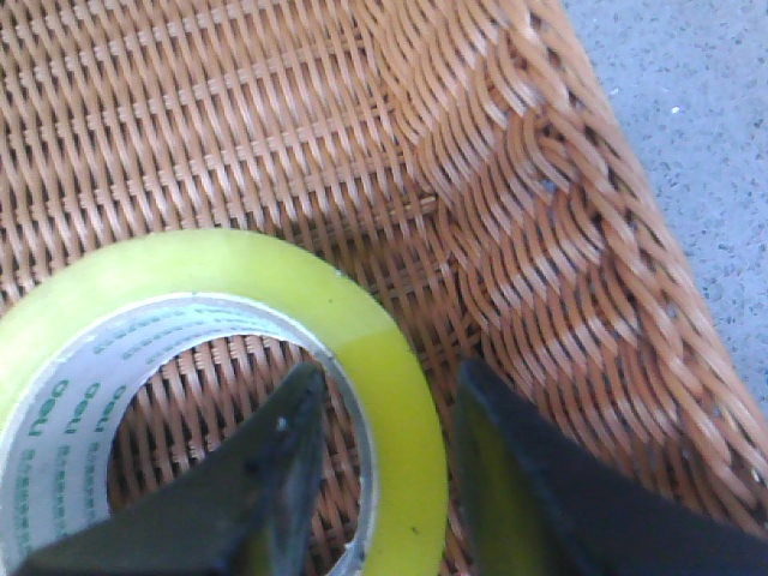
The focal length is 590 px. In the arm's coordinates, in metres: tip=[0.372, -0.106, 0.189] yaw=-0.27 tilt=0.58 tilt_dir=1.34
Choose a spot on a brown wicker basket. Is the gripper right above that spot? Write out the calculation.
Brown wicker basket: pixel (433, 144)
Spot straight below the gripper: (382, 429)
Offset right in the image ≈ 0.014 m
Offset up in the image ≈ 0.085 m
Image right, in the arm's axes = (cos(yaw), sin(yaw)) = (cos(-0.27), sin(-0.27)) = (0.964, -0.267)
Image up, in the arm's axes = (-sin(yaw), cos(yaw)) = (0.267, 0.964)
Move = offset right * image right + offset up * image up = 0.014 * (0.964, -0.267) + 0.085 * (0.267, 0.964) = (0.036, 0.078) m
New position = tip + move = (0.372, -0.106) + (0.036, 0.078) = (0.408, -0.028) m
Distance to move = sqrt(0.036^2 + 0.078^2) = 0.086 m
Lined up (within 0.02 m)? 0.086 >= 0.02, so no
